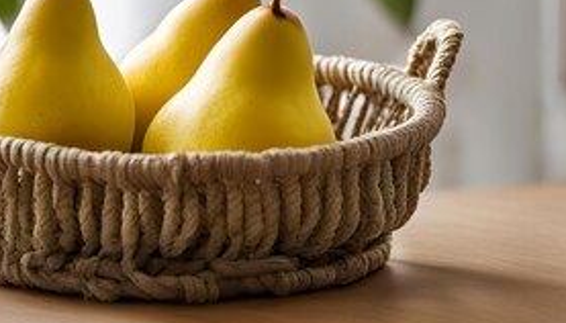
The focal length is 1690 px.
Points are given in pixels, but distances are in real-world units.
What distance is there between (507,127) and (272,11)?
2.39 m

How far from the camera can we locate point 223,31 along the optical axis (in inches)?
34.8

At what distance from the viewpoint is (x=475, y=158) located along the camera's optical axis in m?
3.12

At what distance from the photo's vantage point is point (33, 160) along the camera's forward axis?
0.76m

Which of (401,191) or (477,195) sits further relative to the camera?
(477,195)

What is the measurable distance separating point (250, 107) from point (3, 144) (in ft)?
0.38

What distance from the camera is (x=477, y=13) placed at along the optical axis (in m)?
3.09

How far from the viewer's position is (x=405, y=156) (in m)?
0.83

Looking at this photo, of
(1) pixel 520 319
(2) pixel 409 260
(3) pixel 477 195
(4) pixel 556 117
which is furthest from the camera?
(4) pixel 556 117

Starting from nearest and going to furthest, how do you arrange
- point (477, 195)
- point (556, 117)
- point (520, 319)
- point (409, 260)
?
point (520, 319) < point (409, 260) < point (477, 195) < point (556, 117)

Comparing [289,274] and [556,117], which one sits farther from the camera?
[556,117]

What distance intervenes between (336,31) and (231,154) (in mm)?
2130

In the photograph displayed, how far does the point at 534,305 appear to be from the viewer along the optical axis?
78 cm

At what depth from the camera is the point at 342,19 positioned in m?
2.88

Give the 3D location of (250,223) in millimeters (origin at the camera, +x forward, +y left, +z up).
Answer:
(769, 15, -28)

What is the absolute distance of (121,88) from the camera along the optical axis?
0.83 metres

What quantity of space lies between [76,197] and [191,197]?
0.06m

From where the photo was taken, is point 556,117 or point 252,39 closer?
point 252,39

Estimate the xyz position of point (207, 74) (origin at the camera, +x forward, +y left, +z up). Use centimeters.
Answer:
(81, 4, 4)

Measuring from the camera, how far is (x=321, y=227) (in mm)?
795

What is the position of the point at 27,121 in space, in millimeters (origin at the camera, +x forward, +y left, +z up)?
(802, 122, 19)

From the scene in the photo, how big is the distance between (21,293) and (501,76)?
240cm
